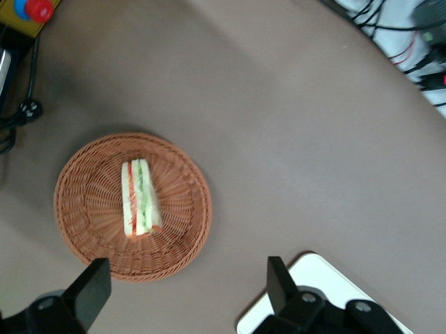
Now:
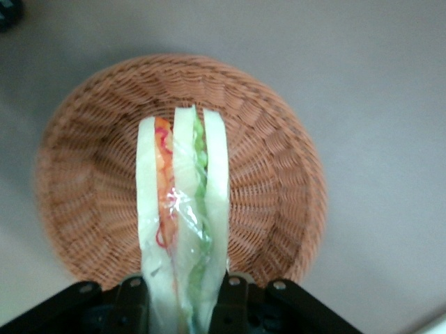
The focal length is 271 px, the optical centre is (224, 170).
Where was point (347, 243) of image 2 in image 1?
[236, 224]
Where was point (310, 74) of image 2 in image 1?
[202, 134]
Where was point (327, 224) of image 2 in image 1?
[223, 213]
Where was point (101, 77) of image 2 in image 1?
[91, 145]
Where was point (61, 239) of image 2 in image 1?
[68, 235]
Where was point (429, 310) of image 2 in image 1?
[287, 258]
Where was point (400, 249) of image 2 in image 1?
[265, 224]
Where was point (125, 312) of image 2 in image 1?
on the gripper
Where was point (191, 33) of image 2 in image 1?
[137, 116]
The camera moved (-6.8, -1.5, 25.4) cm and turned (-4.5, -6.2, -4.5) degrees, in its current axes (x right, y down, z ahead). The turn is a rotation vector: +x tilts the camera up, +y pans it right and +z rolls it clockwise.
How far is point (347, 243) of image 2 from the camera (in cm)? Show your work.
Same point in image 1: (236, 224)
Lens distortion: small
With the camera's turn undone = (236, 224) rotated by (4.5, 6.2, 4.5) degrees = (262, 205)
Disparity in x = 262 − 347 = -85 px
Pixels from centre = 262 − 224 = 38 px
Depth = (focal length × move right − pixels from centre × move ahead) / disparity = (271 × (-6.8) − 38 × 25.4) / (-85) = (-1842.8 − 965.2) / (-85) = -2808 / (-85) = 33.0 cm
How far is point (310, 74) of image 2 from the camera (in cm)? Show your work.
Same point in image 1: (202, 134)
Lens distortion: small
With the camera's turn undone = (202, 134) rotated by (4.5, 6.2, 4.5) degrees = (235, 112)
Disparity in x = 235 − 310 = -75 px
Pixels from centre = 235 − 224 = 11 px
Depth = (focal length × move right − pixels from centre × move ahead) / disparity = (271 × (-6.8) − 11 × 25.4) / (-75) = (-1842.8 − 279.4) / (-75) = -2122.2 / (-75) = 28.3 cm
